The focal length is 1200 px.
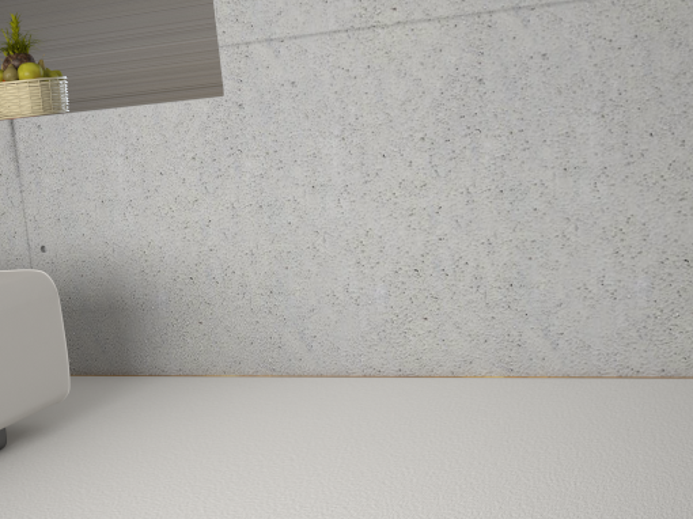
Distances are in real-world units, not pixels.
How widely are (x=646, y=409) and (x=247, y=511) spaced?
1.22 meters

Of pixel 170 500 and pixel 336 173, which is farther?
pixel 336 173

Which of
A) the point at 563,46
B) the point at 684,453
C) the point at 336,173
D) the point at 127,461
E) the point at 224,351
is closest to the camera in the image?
the point at 684,453

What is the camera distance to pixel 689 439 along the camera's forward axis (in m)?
3.17

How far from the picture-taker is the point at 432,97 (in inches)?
154

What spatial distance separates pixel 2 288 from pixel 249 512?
3.96 feet

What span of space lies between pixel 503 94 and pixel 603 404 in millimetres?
1018

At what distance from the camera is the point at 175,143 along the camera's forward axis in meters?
4.32

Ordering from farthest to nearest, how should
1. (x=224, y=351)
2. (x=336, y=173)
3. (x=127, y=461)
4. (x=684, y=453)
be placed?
(x=224, y=351)
(x=336, y=173)
(x=127, y=461)
(x=684, y=453)

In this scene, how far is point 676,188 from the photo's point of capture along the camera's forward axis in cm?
367

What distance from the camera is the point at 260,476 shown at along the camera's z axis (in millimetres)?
3226

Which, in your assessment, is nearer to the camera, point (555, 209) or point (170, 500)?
point (170, 500)

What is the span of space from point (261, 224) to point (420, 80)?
0.78m

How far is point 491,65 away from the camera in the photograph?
3.82 metres

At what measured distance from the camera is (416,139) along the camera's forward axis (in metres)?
3.97

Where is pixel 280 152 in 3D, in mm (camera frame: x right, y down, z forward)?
(-230, -372, 4168)

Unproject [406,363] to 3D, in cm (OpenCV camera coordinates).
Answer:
(21, 35, 412)

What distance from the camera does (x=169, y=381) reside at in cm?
441

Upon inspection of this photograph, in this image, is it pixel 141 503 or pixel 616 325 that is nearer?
pixel 141 503

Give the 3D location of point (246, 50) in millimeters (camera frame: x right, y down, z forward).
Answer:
(-348, -727, 4149)

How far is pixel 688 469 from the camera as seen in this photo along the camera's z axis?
295 cm

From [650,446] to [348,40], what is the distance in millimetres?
1673

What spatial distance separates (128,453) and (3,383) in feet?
1.44
